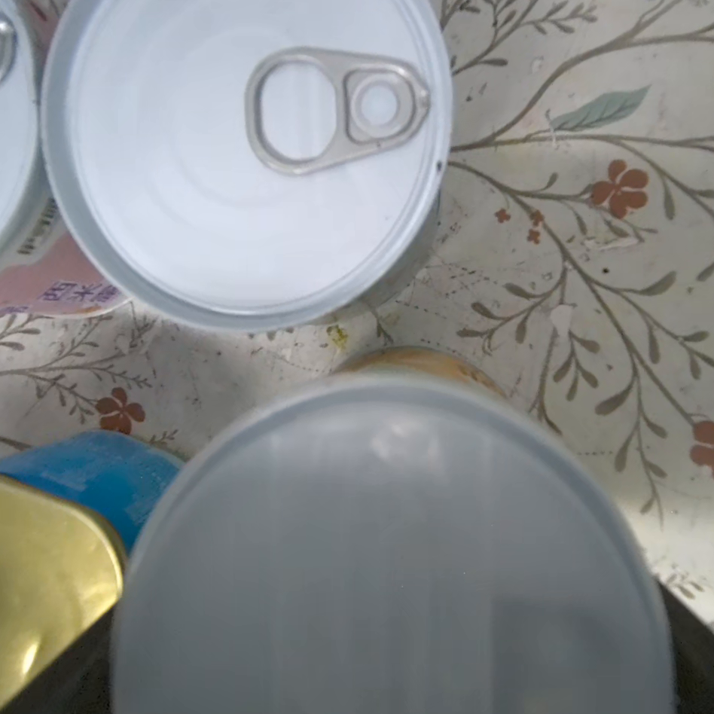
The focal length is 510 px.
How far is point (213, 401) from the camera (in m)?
0.155
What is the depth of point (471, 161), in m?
0.150
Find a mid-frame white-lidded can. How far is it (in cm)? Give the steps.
Pixel: (249, 83)
Opposite edges: (42, 111), (452, 111)
Span in pixels = 452 - 42 = 410 px
Actual span ≈ 7.5 cm
Depth = focal length × actual span / span in pixels = 510 × 7.5 / 410 = 9.3 cm
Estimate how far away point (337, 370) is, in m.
0.152
